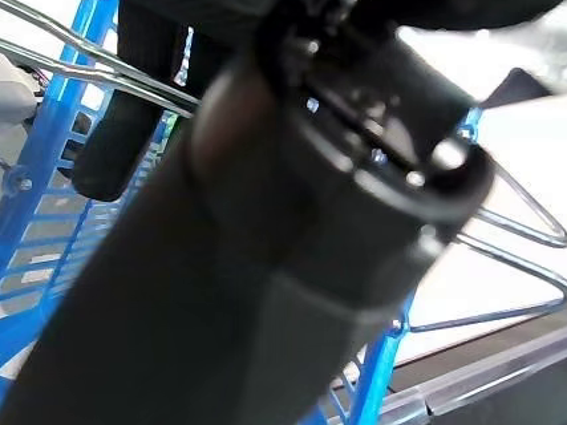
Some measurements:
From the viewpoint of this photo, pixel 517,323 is 0.912 m away.
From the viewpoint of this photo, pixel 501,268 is 0.874 m away.
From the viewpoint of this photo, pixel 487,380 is 0.696 m away.
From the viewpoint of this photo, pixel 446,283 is 0.807 m away.
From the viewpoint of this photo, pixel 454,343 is 0.834 m away.
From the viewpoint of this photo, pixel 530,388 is 0.728 m away.
